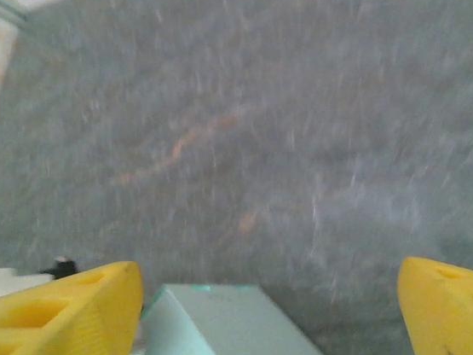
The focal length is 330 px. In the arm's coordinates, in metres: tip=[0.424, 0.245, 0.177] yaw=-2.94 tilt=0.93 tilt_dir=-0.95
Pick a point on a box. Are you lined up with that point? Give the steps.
Box: pixel (216, 322)
Where the gripper would land if lowered straight down: (378, 277)
Error right in the image ≈ -0.065 m
Error up in the image ≈ -0.022 m
Image right, in the arm's axes = (cos(yaw), sin(yaw)) = (cos(-2.94), sin(-2.94)) = (-0.980, -0.200)
Image up, in the arm's axes = (-sin(yaw), cos(yaw)) = (0.200, -0.980)
Move = error right × image right + error up × image up = -0.065 × (-0.980, -0.200) + (-0.022) × (0.200, -0.980) = (0.059, 0.035) m
New position = tip + move = (0.424, 0.245) + (0.059, 0.035) = (0.483, 0.280) m
Length of the move = √(0.059² + 0.035²) = 0.069 m
Lined up (within 0.02 m)? 0.069 ≥ 0.02, so no
